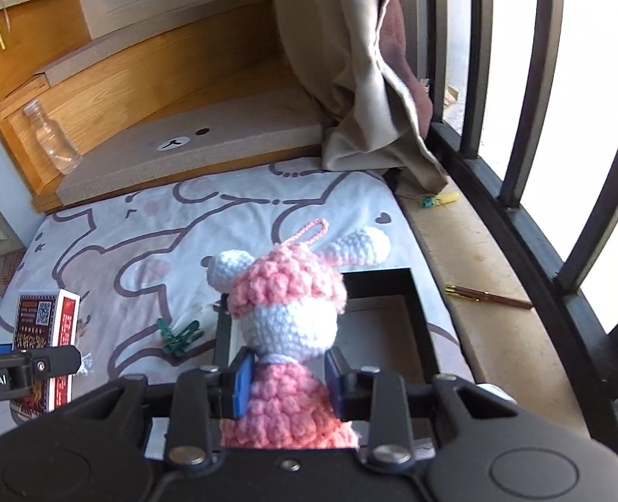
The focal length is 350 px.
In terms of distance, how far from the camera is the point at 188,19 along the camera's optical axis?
2.269 ft

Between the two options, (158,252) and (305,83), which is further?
(305,83)

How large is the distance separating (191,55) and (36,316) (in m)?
0.82

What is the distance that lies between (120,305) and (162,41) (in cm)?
64.6

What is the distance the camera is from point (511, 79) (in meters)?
0.36

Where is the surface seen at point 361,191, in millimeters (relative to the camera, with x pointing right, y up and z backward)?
(84, 96, -552)

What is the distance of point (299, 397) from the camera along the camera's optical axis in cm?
11.4

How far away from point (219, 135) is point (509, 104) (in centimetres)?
48.1

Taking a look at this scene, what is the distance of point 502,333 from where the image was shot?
0.41 metres

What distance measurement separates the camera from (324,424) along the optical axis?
10.9 cm

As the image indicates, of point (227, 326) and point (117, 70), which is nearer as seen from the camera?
point (227, 326)

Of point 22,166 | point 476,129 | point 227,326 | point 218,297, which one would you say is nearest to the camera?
point 227,326

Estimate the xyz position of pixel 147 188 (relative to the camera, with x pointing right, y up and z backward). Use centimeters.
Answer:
(-31.0, 12.4, -61.8)

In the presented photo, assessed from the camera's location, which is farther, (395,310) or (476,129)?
(476,129)

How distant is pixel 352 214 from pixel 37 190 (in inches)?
25.99

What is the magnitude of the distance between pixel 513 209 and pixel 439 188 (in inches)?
7.14

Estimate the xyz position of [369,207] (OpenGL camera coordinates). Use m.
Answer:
(0.093, 0.066, -0.524)

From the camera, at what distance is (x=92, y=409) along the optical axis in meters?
0.07

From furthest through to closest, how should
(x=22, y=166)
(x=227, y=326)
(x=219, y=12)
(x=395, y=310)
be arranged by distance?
1. (x=219, y=12)
2. (x=22, y=166)
3. (x=395, y=310)
4. (x=227, y=326)

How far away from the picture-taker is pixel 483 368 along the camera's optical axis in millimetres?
384

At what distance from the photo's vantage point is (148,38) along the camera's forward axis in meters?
0.64

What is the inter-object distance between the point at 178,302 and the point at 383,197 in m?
0.35

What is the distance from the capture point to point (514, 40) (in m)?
0.32
